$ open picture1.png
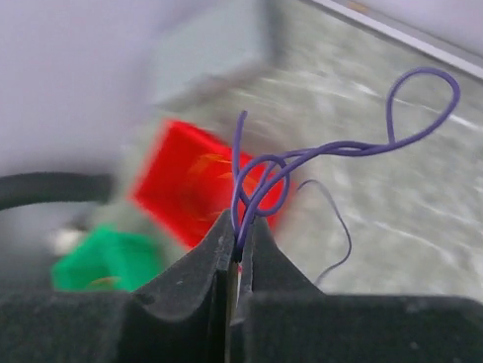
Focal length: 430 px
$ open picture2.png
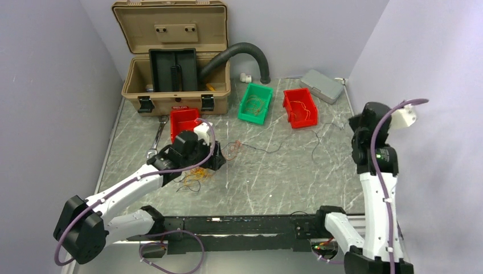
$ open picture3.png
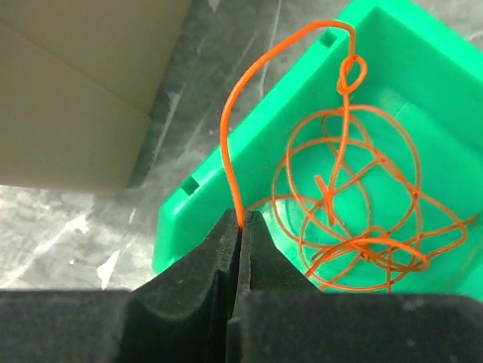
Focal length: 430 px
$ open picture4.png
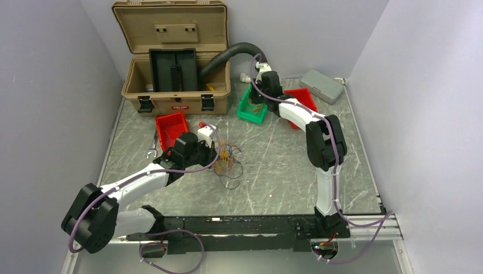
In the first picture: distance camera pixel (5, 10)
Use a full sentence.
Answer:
The estimated depth of pixel (5, 10) from the camera is 19.8 in.
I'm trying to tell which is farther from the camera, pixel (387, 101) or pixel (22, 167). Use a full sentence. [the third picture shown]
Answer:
Between pixel (387, 101) and pixel (22, 167), the greater distance from the camera belongs to pixel (387, 101).
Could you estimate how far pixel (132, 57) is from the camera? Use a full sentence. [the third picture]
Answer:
The z-distance from the camera to pixel (132, 57) is 9.1 in.
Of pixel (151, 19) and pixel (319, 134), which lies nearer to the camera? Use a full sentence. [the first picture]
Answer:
Of the two, pixel (151, 19) and pixel (319, 134), the one nearest the camera is pixel (319, 134).
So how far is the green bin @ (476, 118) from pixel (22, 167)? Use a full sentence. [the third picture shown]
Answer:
The distance from the green bin @ (476, 118) to pixel (22, 167) is 8.1 in.
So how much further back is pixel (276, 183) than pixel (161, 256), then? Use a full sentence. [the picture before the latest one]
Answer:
Pixel (276, 183) is more remote from the camera than pixel (161, 256) by 1.5 in.
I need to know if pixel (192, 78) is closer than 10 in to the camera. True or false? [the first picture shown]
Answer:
False.
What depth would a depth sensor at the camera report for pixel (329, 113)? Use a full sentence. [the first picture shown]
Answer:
The distance from the camera to pixel (329, 113) is 19.8 in.
